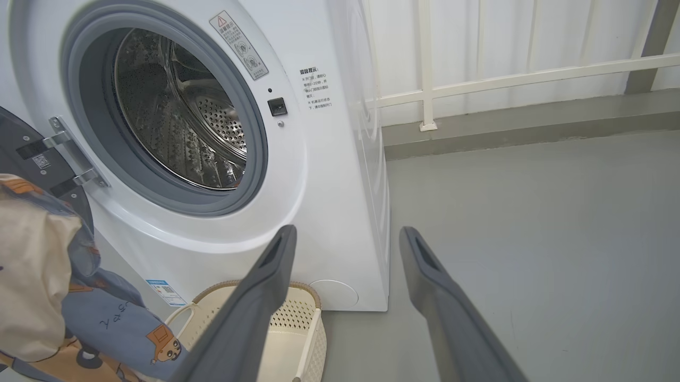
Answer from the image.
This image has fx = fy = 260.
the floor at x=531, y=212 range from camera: 0.67 m
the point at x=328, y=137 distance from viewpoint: 0.34 m
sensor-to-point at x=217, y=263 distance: 0.53 m
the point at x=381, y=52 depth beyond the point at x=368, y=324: 0.43 m
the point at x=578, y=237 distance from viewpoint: 0.58 m
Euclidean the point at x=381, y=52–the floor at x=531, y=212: 0.73 m
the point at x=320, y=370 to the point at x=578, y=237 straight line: 0.63 m
